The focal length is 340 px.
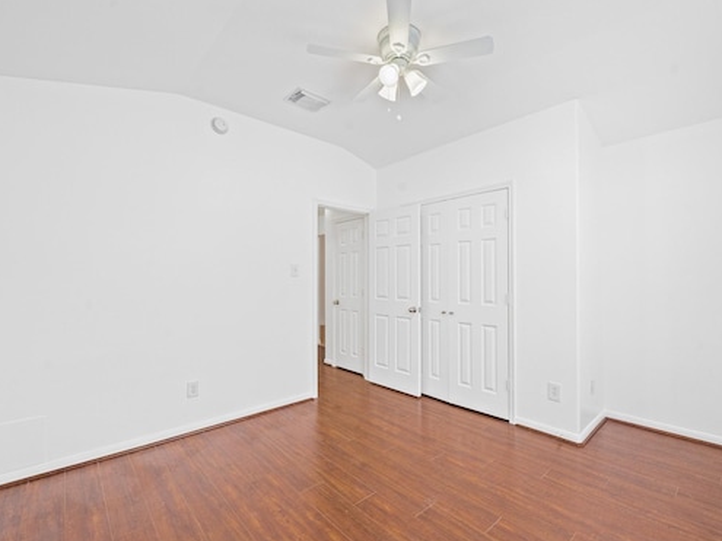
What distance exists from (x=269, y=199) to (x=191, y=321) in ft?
4.30

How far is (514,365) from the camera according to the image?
289 cm

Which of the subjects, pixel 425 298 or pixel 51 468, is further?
pixel 425 298

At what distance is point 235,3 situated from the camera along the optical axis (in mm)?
1928

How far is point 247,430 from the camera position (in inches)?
113

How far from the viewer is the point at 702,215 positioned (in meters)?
2.58

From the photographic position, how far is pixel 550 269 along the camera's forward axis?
8.83 feet

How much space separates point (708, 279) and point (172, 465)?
4203 millimetres

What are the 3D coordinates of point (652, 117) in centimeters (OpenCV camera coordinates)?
(231, -121, 259)

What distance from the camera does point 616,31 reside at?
1924 mm

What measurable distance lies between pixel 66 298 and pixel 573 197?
3.71 metres

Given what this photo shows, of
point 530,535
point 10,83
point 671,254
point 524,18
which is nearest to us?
point 530,535

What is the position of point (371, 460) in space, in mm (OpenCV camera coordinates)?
(78, 1307, 2341)

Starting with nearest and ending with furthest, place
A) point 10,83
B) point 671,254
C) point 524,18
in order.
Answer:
point 524,18
point 10,83
point 671,254

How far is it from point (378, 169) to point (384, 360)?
2.32 metres

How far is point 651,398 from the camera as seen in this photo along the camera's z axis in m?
2.80

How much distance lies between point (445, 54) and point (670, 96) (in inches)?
71.2

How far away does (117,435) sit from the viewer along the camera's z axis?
2.54m

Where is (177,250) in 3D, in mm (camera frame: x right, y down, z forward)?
(-1473, -164, 2827)

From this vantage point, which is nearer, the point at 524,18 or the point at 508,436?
the point at 524,18

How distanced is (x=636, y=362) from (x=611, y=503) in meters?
1.57

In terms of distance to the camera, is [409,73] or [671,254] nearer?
[409,73]

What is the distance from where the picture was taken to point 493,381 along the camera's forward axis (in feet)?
9.92
